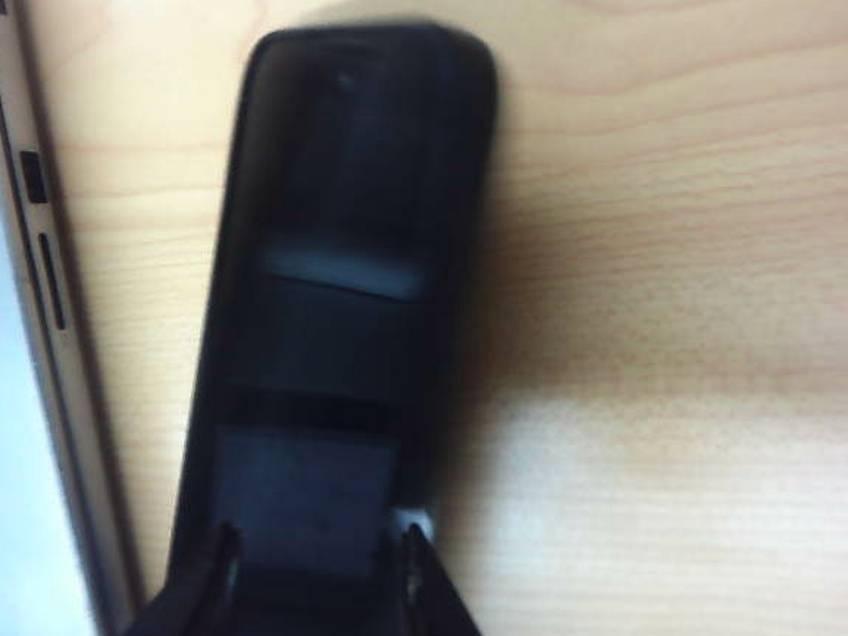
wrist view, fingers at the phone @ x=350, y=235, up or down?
In the wrist camera image, pointing straight at the phone @ x=350, y=235 requires the gripper to move up.
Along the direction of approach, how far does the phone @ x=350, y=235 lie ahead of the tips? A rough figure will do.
In the gripper's forward direction, the gap from the tips to the phone @ x=350, y=235 measures 6 centimeters.
